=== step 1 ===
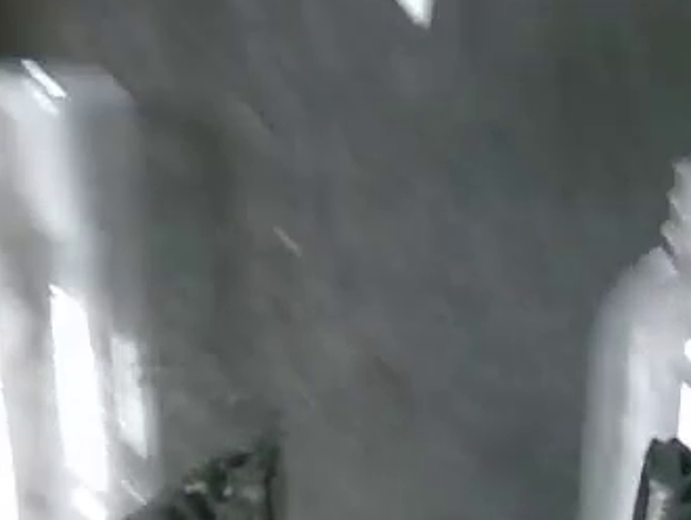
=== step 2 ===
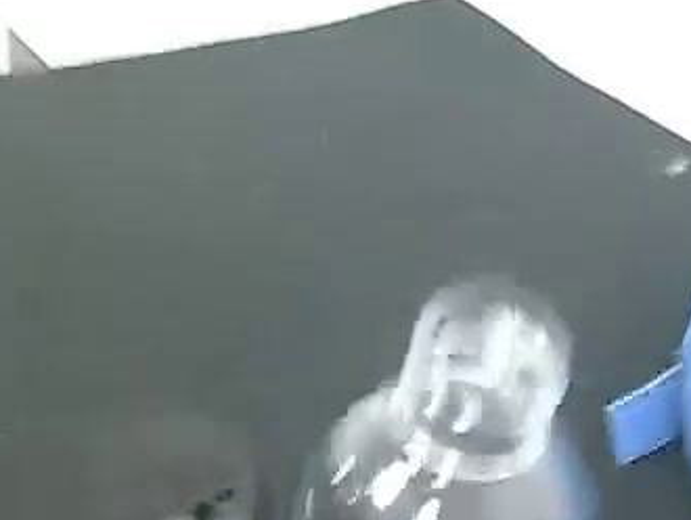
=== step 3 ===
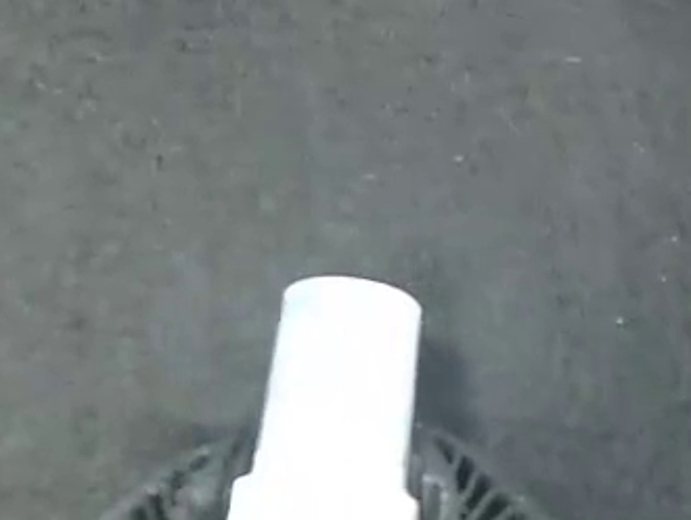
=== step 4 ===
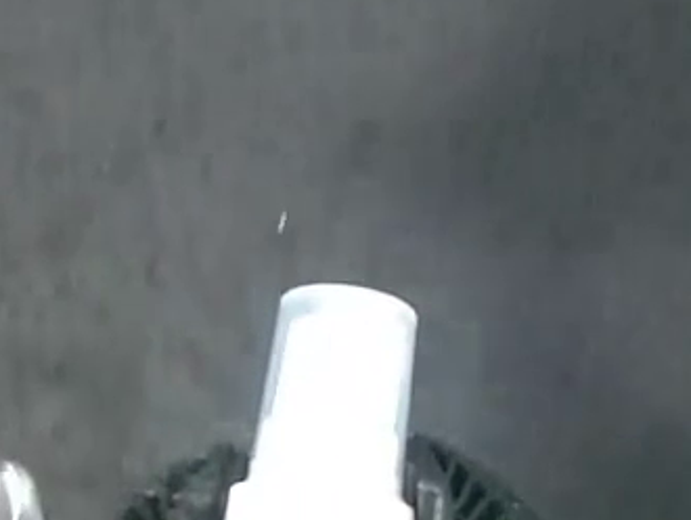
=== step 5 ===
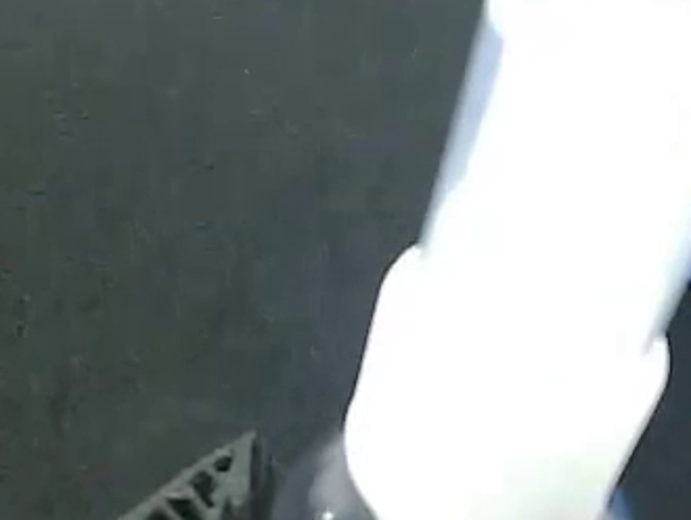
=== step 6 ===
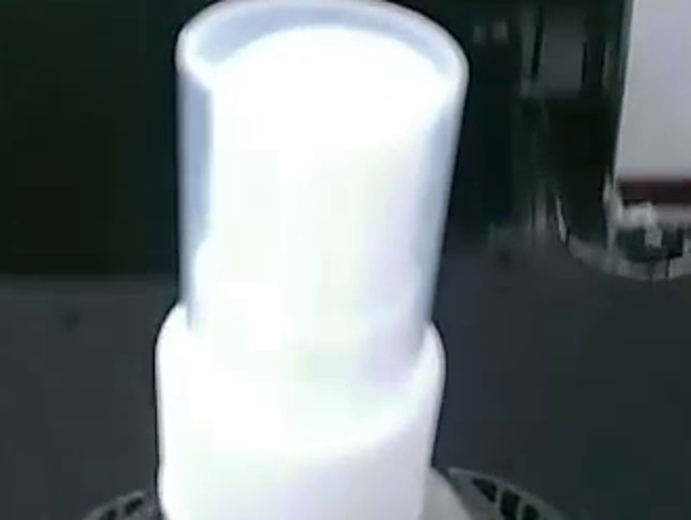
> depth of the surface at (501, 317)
~34.4 cm
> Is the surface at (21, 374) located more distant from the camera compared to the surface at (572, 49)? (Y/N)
N
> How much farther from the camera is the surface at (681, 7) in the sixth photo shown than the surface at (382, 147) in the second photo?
97.1 cm
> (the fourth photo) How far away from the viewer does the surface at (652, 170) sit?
~15.8 cm
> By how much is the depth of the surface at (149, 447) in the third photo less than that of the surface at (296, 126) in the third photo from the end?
3.0 cm
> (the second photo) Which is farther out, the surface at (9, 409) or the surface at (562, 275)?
The surface at (562, 275)
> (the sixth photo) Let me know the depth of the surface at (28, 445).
~32.6 cm
